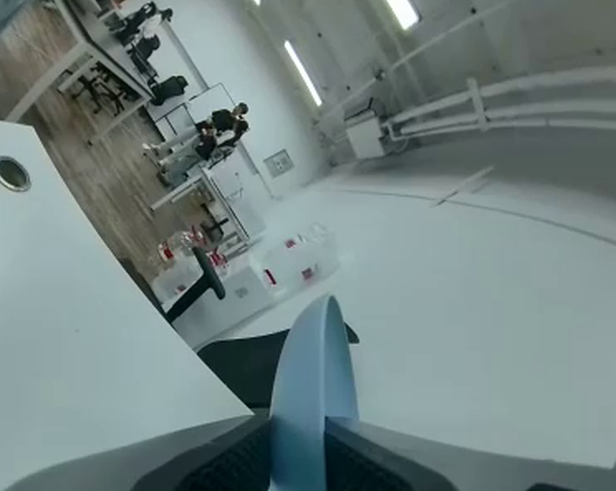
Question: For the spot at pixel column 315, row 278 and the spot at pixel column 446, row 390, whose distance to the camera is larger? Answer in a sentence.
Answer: Between the spot at pixel column 315, row 278 and the spot at pixel column 446, row 390, the one lying at greater depth is the spot at pixel column 315, row 278.

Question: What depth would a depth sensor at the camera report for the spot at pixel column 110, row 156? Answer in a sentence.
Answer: Seen from the camera, the spot at pixel column 110, row 156 lies at a depth of 2.21 metres.

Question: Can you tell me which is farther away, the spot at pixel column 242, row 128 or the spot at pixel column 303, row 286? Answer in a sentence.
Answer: Given the spot at pixel column 242, row 128 and the spot at pixel column 303, row 286, the farther one from the lens is the spot at pixel column 242, row 128.

